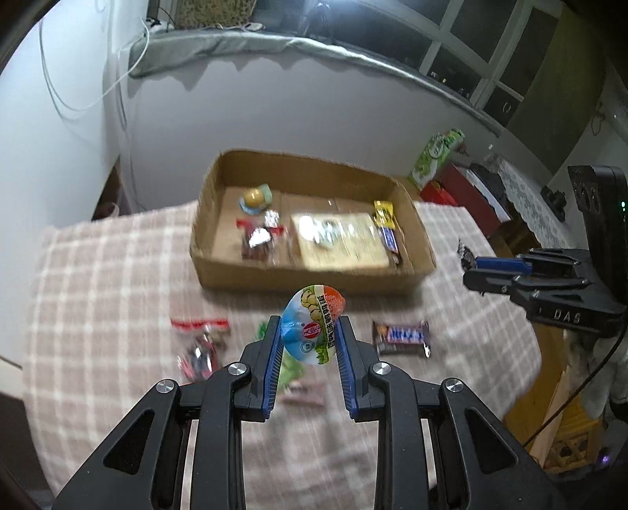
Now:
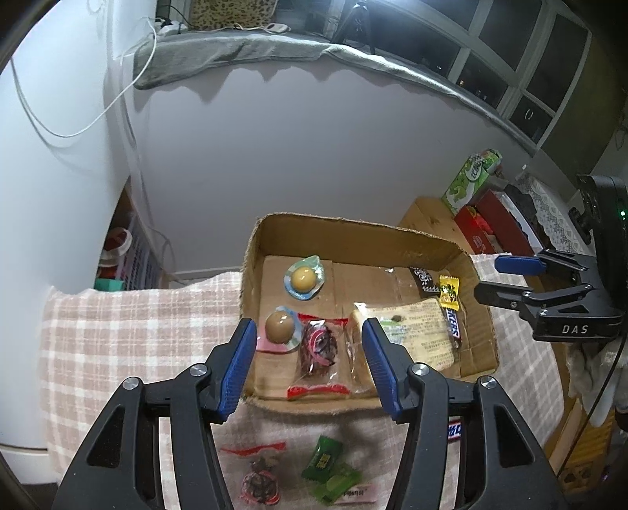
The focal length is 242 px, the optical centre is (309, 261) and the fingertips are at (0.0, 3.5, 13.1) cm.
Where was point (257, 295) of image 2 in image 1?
[216, 212]
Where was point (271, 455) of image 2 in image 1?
[213, 331]
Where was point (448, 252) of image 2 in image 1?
[383, 184]
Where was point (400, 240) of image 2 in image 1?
[337, 173]
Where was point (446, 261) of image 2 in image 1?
[384, 194]
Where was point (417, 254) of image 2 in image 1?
[354, 185]
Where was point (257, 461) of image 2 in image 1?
[200, 336]
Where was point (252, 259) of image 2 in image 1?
[211, 183]
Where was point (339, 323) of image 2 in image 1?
[279, 226]
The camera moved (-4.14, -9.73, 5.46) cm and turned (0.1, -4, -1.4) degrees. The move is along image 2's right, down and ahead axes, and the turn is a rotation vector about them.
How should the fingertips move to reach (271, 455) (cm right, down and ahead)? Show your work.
Same point in image 1: (213, 331)
Lens distortion: too large to triangulate
Depth by eye ≈ 14.8 cm
Right of the camera ≈ -3.1 cm
Down from the camera ≈ 15.9 cm
Offset = (right, down, depth) - fingertips = (-3.1, 15.9, 14.8) - (0.0, 3.5, 13.1) = (-3.1, 12.4, 1.7) cm
Is that point where the fingertips would close? no
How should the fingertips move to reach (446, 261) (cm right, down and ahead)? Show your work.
Same point in image 1: (384, 194)
Lens distortion: too large to triangulate
Depth by eye ≈ 28.5 cm
Right of the camera ≈ 18.2 cm
Down from the camera ≈ 0.1 cm
Offset = (right, down, depth) - fingertips = (18.2, 0.1, 28.5) - (0.0, 3.5, 13.1) = (18.2, -3.4, 15.4) cm
Is that point where the fingertips would close? no
